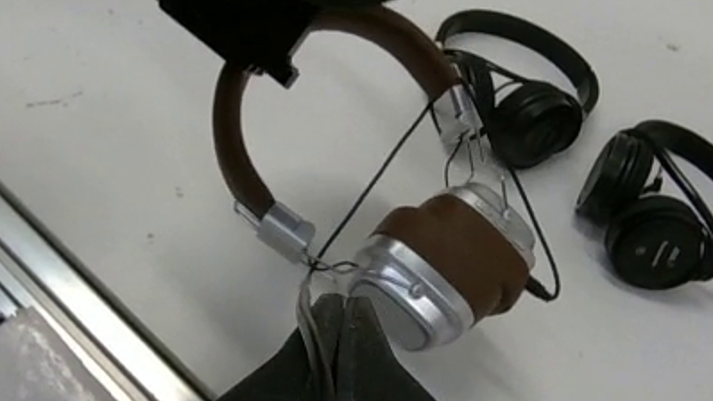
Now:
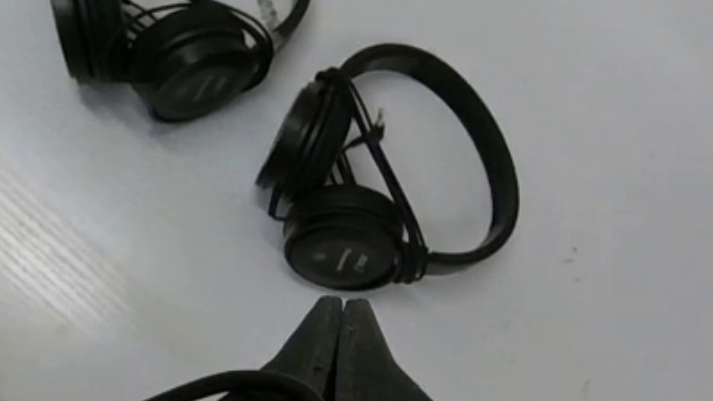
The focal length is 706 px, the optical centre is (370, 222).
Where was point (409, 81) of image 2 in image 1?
[671, 155]
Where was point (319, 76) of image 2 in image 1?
[621, 132]
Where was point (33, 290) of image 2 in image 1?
hidden
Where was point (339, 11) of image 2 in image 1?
[611, 110]
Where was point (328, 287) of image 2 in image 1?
[641, 287]
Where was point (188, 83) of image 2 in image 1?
[534, 131]
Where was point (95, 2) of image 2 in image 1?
[480, 78]
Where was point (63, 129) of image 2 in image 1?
[438, 173]
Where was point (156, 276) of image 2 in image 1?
hidden
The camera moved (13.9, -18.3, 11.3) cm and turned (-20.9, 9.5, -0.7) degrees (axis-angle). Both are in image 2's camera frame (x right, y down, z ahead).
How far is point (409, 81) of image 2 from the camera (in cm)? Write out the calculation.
Same point in image 1: (671, 155)
Lens distortion: small
Corrected for the turn = (671, 155) rotated by (20.9, -9.5, 0.7) degrees = (566, -112)
Shift in y = -112 - 81 = -193 px
Pixels from centre = -112 - 222 = -334 px
Depth = (focal length * move down - pixels from centre * move ahead) / shift = (706 * (-18.3) - (-334) * 11.3) / (-193) = (-12919.8 - (-3774.2)) / (-193) = -9145.6 / (-193) = 47.4 cm
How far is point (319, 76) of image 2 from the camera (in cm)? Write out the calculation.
Same point in image 1: (621, 132)
Lens distortion: small
Corrected for the turn = (621, 132) rotated by (20.9, -9.5, 0.7) degrees = (519, -142)
Shift in y = -142 - 76 = -218 px
Pixels from centre = -142 - 222 = -364 px
Depth = (focal length * move down - pixels from centre * move ahead) / shift = (706 * (-18.3) - (-364) * 11.3) / (-218) = (-12919.8 - (-4113.2)) / (-218) = -8806.6 / (-218) = 40.4 cm
